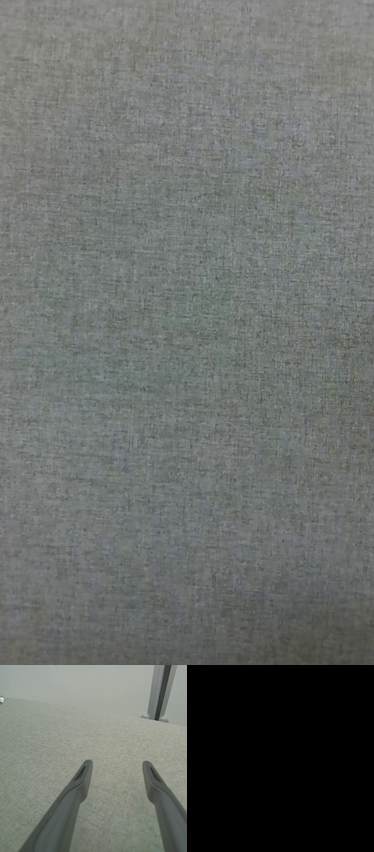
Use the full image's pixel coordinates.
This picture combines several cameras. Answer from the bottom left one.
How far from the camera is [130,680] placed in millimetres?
455

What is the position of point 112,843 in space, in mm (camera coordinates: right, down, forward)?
(13, 61, 90)

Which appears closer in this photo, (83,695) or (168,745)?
(168,745)

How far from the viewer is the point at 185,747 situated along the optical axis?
0.516 feet

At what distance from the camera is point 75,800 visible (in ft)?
0.250

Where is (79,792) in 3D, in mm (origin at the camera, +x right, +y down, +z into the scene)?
(-8, 21, 82)

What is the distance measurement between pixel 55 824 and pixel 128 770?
0.310ft

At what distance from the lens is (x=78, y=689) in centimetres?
59.8

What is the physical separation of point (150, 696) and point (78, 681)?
0.322 meters

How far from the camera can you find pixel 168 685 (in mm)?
401

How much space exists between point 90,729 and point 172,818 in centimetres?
18.4

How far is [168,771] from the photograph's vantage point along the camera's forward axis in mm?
128

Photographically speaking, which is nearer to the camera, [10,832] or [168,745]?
[10,832]

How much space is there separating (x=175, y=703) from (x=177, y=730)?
12.28 inches

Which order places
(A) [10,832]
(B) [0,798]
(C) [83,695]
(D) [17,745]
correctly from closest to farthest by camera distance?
(A) [10,832] → (B) [0,798] → (D) [17,745] → (C) [83,695]

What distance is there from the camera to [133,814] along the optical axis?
0.102 metres

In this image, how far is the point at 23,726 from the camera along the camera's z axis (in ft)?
0.812
